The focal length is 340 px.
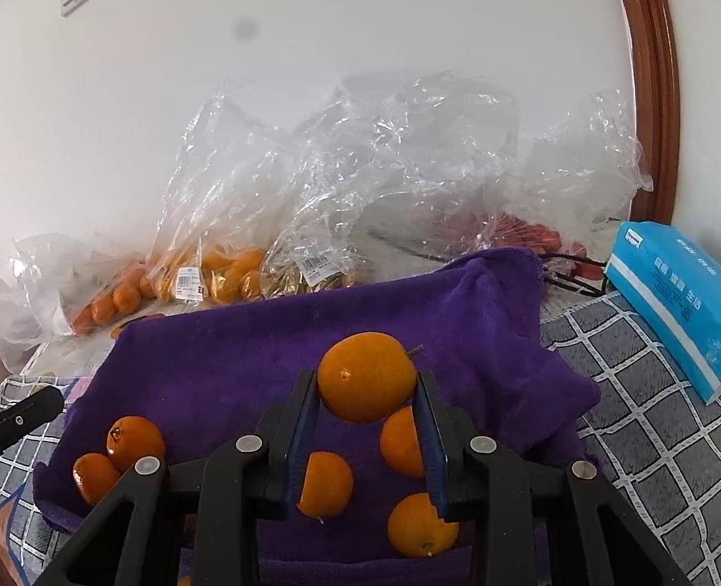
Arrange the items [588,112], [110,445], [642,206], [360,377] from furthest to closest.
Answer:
[642,206] > [588,112] > [110,445] > [360,377]

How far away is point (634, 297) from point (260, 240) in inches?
14.72

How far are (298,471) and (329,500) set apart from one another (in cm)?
8.4

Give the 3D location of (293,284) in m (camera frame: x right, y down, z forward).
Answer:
(-0.063, -0.008, 0.319)

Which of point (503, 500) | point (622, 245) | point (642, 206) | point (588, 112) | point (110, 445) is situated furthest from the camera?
point (642, 206)

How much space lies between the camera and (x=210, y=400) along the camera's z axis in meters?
0.234

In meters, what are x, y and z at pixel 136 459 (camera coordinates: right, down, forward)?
(-0.142, 0.105, 0.164)

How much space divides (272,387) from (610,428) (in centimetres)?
23.4

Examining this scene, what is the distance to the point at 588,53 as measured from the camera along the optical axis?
11.78 inches

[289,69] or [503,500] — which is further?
[289,69]

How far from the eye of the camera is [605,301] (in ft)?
0.765

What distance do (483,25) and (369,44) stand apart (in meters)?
0.143

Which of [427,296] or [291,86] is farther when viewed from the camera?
[291,86]

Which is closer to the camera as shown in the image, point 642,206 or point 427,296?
point 427,296

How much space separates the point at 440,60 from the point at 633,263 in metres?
0.302

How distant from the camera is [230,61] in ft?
1.052

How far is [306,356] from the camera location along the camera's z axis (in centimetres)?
26.0

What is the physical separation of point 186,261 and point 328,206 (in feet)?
0.628

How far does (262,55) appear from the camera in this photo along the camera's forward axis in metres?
0.320

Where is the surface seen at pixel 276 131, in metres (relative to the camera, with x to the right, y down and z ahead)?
(-0.086, -0.164, 0.313)

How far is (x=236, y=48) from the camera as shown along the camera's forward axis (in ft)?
1.026

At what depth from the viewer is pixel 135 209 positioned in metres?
0.409

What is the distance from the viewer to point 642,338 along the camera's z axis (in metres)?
0.187
